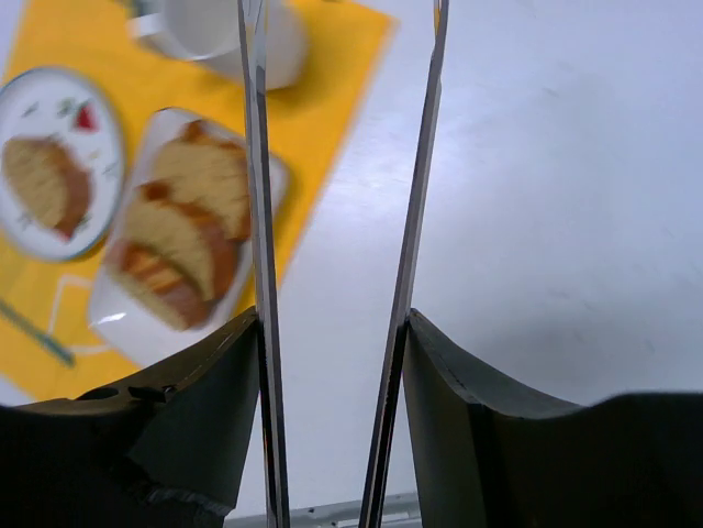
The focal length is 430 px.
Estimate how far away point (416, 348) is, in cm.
11.6
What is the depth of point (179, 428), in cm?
7.7
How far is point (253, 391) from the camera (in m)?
0.133
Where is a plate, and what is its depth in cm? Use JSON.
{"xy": [47, 101], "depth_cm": 47.0}
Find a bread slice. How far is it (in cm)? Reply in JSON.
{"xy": [183, 233], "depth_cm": 37.2}
